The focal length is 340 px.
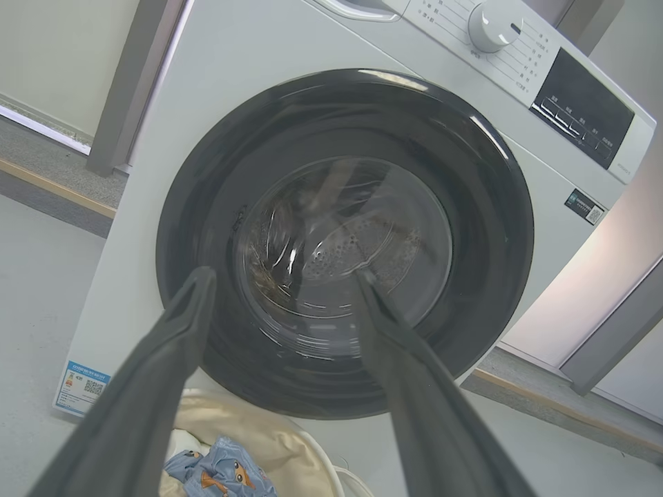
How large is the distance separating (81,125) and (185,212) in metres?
1.03

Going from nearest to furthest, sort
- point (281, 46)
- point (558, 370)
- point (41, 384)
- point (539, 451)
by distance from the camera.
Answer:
point (281, 46), point (41, 384), point (539, 451), point (558, 370)

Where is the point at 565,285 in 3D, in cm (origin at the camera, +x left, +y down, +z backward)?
(-111.2, 17.6, -177.2)

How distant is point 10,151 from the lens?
0.94m

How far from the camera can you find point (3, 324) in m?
0.61

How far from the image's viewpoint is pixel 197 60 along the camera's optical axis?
37.8cm

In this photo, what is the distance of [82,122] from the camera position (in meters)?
1.06

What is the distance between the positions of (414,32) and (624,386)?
2428mm

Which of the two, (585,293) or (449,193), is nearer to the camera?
(449,193)

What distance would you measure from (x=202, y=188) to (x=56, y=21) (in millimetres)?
1075

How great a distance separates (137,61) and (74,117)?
13.13 inches

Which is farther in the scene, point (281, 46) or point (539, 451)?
point (539, 451)

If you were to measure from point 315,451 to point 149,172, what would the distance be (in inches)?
18.80

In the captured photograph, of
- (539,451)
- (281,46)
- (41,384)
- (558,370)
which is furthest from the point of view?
(558,370)

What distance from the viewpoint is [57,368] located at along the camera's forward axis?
1.969ft

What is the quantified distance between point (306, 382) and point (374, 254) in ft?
0.71

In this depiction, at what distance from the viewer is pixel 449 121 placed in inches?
16.32

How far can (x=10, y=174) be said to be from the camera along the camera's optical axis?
0.95m

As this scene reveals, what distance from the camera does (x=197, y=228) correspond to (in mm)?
417

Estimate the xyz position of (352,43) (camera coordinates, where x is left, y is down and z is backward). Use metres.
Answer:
(-0.024, -0.243, -0.406)

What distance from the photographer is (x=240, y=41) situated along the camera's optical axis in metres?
0.38

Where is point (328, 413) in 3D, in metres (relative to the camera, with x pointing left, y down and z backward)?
(0.007, 0.250, -0.532)

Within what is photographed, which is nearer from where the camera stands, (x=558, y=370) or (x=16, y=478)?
(x=16, y=478)
